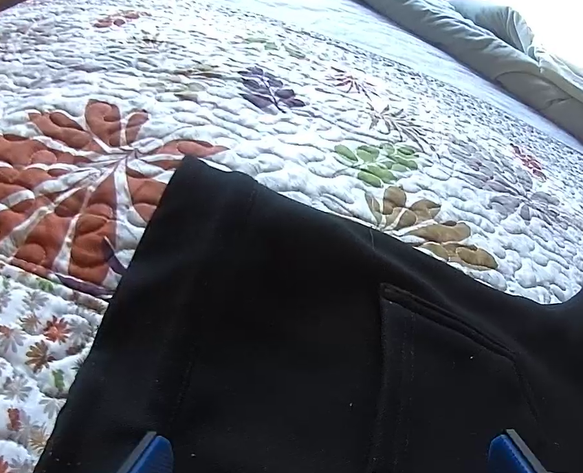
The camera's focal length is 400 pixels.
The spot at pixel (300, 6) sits eight hundred thirty-nine millimetres from the camera.
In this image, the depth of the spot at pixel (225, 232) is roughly one hundred fifty millimetres.
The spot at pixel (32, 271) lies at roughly one hundred sixty-three millimetres from the camera.
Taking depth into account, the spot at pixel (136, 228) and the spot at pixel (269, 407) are one hundred twenty-one millimetres apart.
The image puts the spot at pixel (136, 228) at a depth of one hundred ninety-six millimetres.
